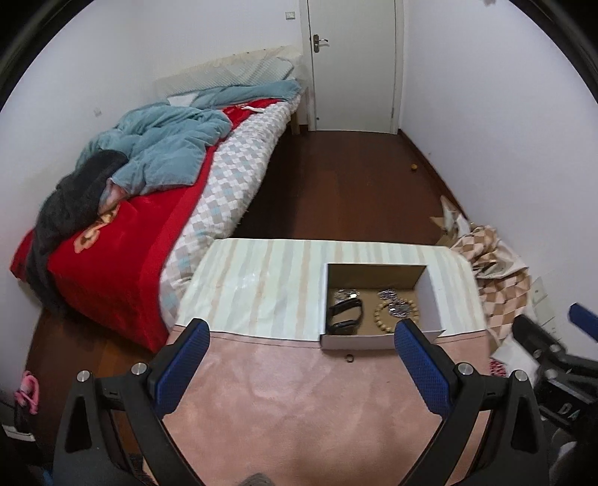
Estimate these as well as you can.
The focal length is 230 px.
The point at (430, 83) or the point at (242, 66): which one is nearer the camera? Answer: The point at (430, 83)
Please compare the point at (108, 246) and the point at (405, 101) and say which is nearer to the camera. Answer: The point at (108, 246)
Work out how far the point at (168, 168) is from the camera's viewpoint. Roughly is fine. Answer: 0.6 m
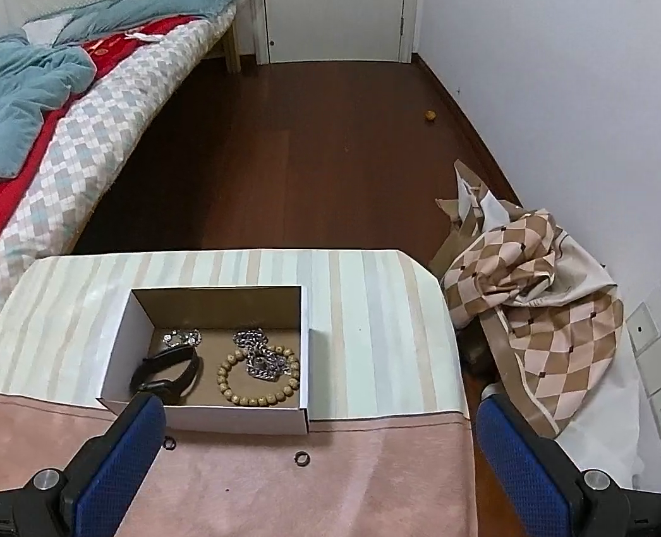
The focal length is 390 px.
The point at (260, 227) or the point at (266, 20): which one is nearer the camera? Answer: The point at (260, 227)
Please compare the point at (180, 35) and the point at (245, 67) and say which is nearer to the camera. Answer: The point at (180, 35)
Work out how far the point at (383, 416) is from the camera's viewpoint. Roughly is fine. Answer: 0.3 m
